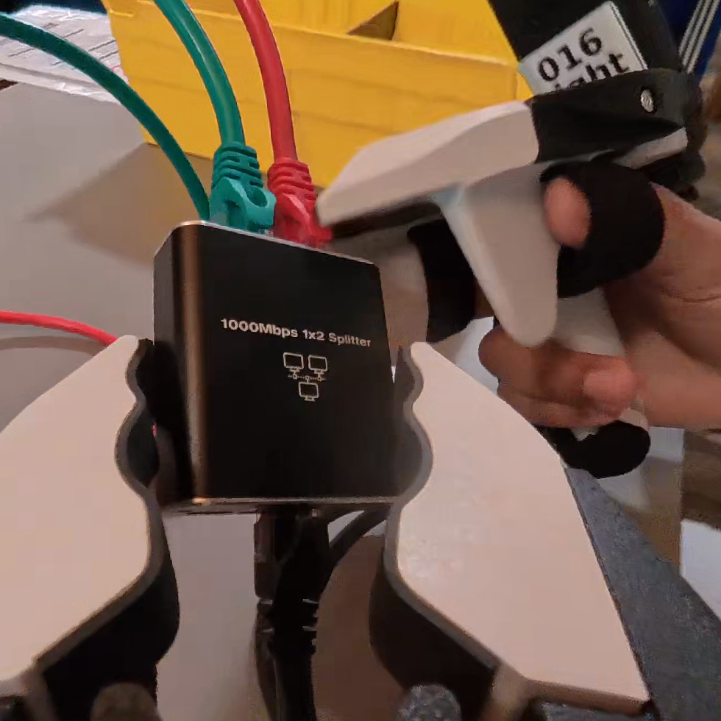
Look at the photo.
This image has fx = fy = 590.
Measured from the camera, the point at (282,575) is 119 millimetres away.
From the point at (24,249) to the point at (207,101) it is 165 millimetres.
Measured from the camera, the point at (24,249) is 343 millimetres away.
Measured from the camera, the closer of the point at (207,101) and the point at (606,463) is the point at (606,463).
Seen from the camera, of the point at (275,525) and the point at (527,666) the further one is the point at (275,525).
The point at (578,332) has a depth from the camera of 205 millimetres.
